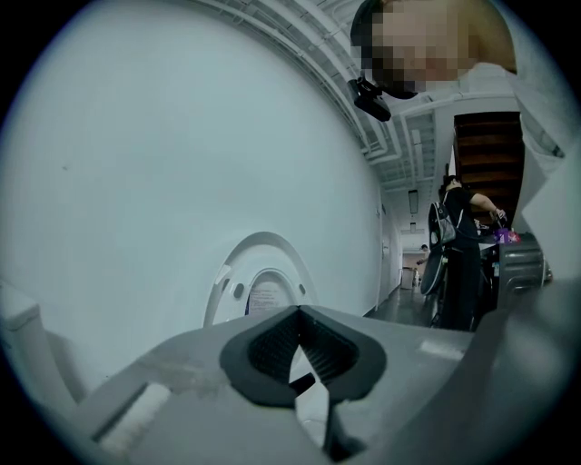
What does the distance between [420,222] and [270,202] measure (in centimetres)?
519.0

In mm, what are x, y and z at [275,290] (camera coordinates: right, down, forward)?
(-60, 190, 445)

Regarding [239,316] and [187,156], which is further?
[187,156]

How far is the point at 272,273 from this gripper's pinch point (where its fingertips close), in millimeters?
338

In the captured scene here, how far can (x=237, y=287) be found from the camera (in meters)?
0.308

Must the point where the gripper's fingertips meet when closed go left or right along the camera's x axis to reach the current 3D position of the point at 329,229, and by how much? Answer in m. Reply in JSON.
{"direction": "right", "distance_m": 0.224}

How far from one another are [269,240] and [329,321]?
41.0cm

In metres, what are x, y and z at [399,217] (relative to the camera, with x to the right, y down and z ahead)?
(3.295, -0.525, 3.598)

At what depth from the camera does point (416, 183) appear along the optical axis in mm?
2075

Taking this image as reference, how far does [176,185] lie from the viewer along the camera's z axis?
0.989 ft

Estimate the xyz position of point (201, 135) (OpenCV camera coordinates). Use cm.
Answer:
(-30.4, -33.0, 34.8)

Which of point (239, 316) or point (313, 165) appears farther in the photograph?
point (313, 165)

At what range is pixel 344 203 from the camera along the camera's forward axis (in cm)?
104.0

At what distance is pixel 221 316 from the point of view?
25.6 centimetres

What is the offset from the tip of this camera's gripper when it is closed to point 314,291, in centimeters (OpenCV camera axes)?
(7.3, 16.2, 38.5)

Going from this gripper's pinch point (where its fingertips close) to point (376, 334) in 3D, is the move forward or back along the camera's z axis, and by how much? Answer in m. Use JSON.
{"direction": "back", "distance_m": 0.054}

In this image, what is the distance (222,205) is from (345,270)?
921 millimetres

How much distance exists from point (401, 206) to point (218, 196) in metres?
4.085

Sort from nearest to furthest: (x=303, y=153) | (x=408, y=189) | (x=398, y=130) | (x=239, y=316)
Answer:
(x=239, y=316) < (x=303, y=153) < (x=398, y=130) < (x=408, y=189)

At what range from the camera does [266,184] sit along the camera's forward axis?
1.730 ft

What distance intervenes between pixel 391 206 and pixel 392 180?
1077mm

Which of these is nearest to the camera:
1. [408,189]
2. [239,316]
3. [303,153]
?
[239,316]

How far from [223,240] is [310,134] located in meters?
0.850

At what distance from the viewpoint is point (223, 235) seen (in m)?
0.395

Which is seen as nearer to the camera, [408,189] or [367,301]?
[367,301]

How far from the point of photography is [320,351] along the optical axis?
3.00 inches

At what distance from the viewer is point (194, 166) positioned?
0.338m
